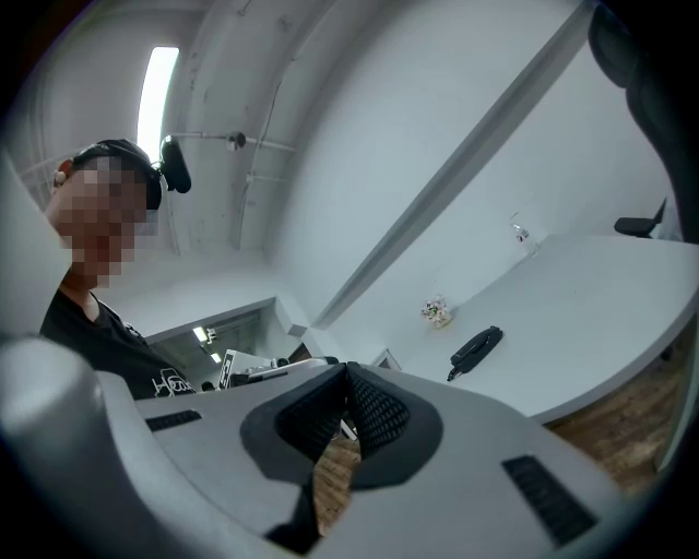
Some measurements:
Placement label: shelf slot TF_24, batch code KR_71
Depth-wise, the spot at (210, 230) or the spot located at (475, 349): which comes first?
Going with the spot located at (475, 349).
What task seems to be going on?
Someone seems to be using a gripper near a table, perhaps to handle the things on it.
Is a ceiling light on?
Yes, a long ceiling light is glowing.
Measure the spot located at (475, 349) to the spot at (258, 156), straight line.
It's about 2.27 metres.
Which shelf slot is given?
Shelf slot TF_24
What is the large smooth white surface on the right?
It is a tabletop.
